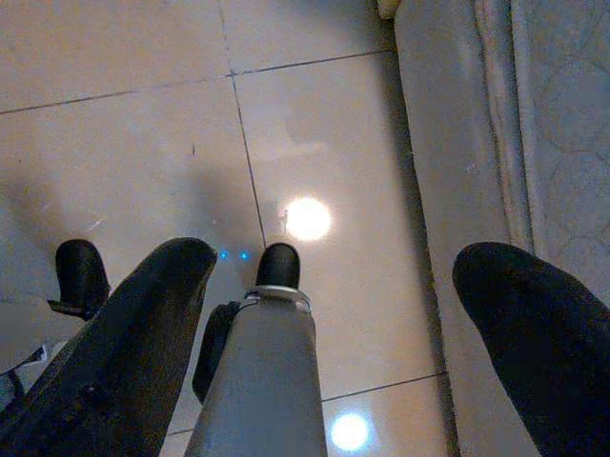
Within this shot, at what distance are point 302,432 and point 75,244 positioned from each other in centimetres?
55.3

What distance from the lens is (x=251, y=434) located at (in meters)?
0.166

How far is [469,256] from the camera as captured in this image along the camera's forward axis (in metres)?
0.097

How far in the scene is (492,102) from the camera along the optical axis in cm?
36.2

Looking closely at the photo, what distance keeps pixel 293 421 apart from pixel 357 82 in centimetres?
53.9

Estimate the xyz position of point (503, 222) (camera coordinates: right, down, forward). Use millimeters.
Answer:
(200, -4, 385)

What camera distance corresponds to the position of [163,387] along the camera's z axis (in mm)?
75

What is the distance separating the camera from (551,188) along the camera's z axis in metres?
0.320

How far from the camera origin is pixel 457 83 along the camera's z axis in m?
0.406

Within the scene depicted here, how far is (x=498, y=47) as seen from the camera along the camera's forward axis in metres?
0.340

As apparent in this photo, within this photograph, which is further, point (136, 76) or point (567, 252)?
point (136, 76)

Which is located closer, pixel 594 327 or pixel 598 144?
pixel 594 327

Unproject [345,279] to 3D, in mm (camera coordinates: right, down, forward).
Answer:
(68, 87, 633)

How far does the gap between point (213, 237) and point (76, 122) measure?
0.269m

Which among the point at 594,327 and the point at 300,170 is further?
the point at 300,170

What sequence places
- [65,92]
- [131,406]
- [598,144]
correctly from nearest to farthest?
[131,406]
[598,144]
[65,92]

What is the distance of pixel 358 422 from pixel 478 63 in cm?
56.9

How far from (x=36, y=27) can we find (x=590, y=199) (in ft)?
2.386

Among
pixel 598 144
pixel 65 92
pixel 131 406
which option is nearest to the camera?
pixel 131 406

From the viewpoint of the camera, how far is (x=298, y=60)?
600mm

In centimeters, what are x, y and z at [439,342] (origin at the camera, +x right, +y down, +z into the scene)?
(22.7, 19.4, 64.4)

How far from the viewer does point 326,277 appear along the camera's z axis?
0.630 m

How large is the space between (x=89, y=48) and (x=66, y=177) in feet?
0.650
